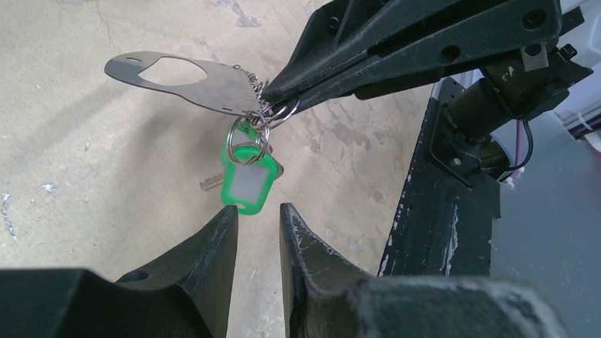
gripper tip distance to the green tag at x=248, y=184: 1.3 cm.
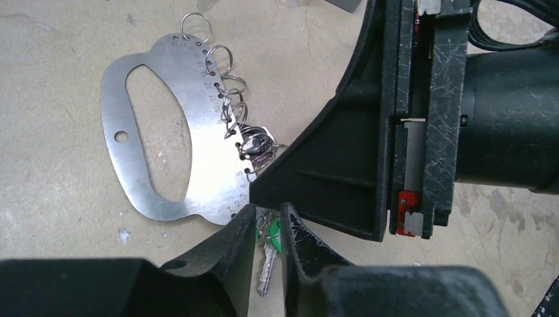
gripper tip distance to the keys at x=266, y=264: 5.5 cm.
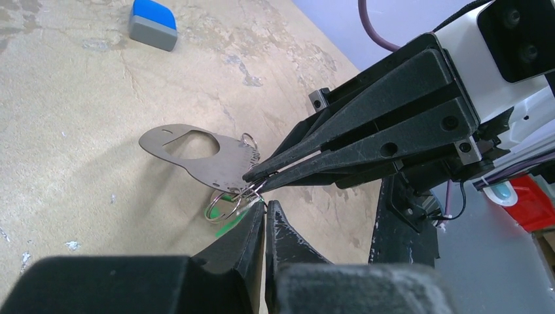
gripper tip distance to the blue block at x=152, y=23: 24.2 cm.
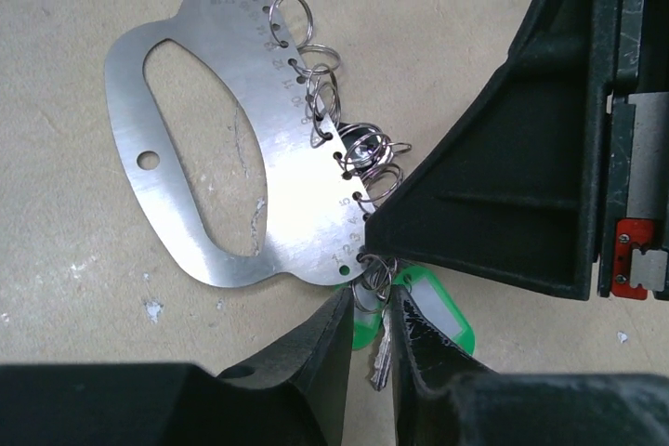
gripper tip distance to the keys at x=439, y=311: 3.6 cm.
